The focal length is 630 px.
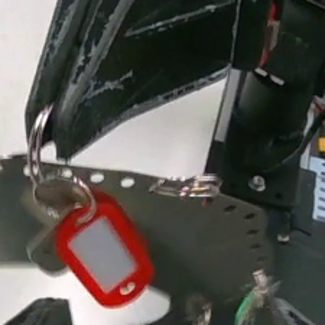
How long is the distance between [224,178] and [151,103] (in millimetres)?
349

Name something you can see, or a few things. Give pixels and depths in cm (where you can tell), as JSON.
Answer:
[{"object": "red-tagged key", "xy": [103, 254], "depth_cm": 16.8}, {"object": "green tag", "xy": [244, 312]}]

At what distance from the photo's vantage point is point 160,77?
19.3 centimetres

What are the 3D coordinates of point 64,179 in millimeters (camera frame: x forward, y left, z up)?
(165, 26, -5)

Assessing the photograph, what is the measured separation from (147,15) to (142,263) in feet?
0.229

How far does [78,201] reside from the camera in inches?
6.55

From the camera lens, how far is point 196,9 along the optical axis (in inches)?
7.79

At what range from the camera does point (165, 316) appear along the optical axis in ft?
1.459

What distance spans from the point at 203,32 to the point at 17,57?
432mm

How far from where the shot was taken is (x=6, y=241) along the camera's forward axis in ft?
0.588

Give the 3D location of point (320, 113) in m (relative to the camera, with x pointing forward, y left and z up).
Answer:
(0.579, -0.144, 0.044)

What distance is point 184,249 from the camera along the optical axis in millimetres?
168

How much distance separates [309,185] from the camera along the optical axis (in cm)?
54.4

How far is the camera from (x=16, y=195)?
0.173m
